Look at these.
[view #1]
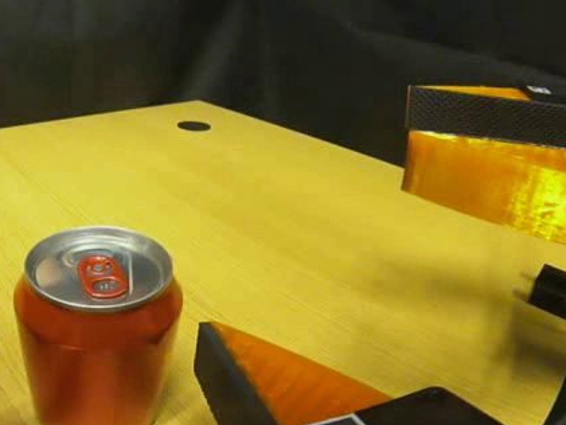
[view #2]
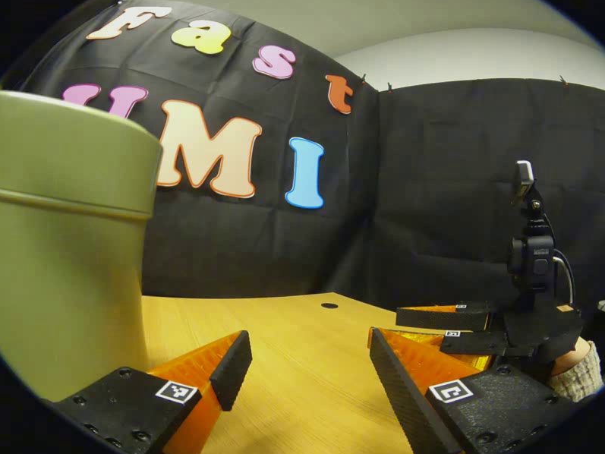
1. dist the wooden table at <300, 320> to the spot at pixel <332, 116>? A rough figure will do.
Roughly 36 inches
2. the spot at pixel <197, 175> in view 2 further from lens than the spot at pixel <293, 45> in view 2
Nope
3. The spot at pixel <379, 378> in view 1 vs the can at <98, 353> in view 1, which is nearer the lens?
The can at <98, 353> in view 1
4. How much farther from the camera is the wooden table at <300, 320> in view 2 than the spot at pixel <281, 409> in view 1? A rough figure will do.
19 inches
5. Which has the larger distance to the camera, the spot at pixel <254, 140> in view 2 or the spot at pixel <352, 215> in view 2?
The spot at pixel <352, 215> in view 2
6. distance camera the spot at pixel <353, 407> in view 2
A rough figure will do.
Roughly 9 inches
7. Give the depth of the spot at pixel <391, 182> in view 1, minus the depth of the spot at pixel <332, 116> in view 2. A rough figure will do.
-16 inches
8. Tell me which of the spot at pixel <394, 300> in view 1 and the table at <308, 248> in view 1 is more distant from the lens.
The table at <308, 248> in view 1
